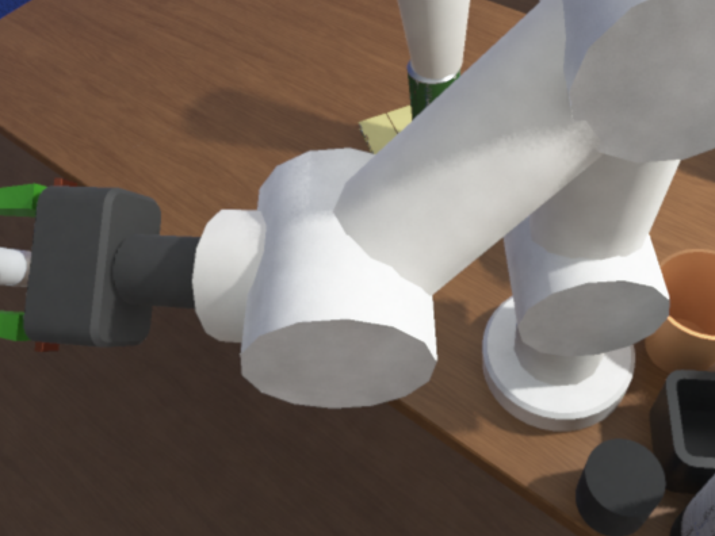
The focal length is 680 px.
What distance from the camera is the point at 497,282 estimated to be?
67.7 centimetres

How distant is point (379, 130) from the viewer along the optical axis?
2.650ft

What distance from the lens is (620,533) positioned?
51.8 centimetres

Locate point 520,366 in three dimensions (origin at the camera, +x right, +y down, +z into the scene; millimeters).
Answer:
(144, 86, 584)

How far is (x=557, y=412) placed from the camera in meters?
0.556

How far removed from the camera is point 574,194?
38.1 centimetres

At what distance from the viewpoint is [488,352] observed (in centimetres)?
59.6

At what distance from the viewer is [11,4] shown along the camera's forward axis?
2278mm

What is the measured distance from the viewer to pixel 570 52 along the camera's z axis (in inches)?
11.26

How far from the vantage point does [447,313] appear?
66.5 cm

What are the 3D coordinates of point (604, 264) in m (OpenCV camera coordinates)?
(0.156, -0.002, 0.414)

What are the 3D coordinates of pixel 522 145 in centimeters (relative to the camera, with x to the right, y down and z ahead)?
(7.7, -5.7, 30.6)
